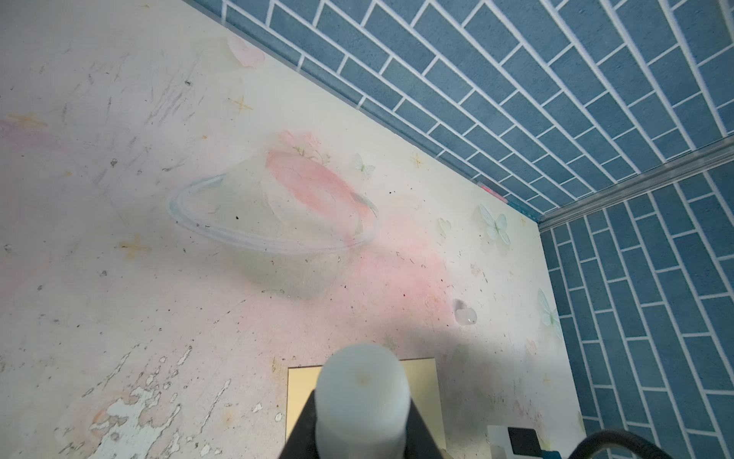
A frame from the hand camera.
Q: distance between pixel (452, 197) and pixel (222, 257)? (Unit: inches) 17.8
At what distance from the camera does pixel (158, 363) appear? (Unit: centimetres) 22.7
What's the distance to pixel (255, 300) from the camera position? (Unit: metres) 0.284
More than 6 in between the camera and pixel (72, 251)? yes
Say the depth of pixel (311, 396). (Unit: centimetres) 8.8
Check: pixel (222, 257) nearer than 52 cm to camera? yes
